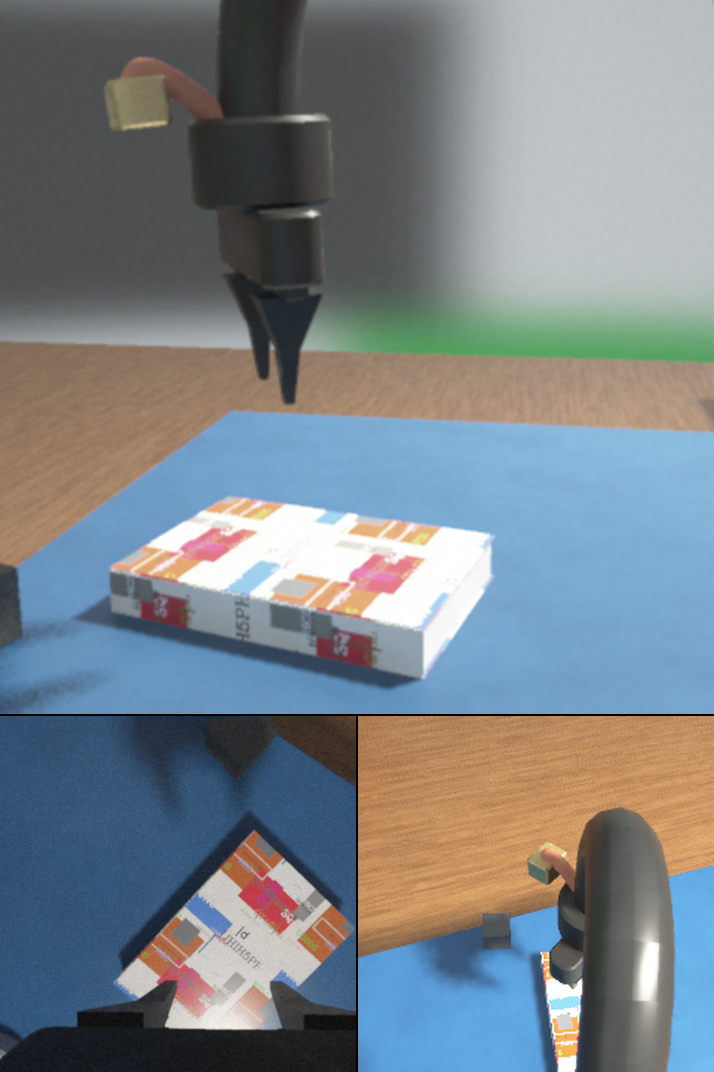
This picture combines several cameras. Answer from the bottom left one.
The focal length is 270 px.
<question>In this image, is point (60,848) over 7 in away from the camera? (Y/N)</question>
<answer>Y</answer>
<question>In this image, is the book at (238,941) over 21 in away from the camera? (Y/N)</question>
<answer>N</answer>
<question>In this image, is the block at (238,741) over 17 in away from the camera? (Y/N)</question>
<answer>N</answer>
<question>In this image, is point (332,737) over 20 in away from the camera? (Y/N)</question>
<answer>Y</answer>
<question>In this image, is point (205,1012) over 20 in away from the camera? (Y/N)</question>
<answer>N</answer>
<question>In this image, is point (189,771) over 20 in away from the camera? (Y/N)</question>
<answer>N</answer>
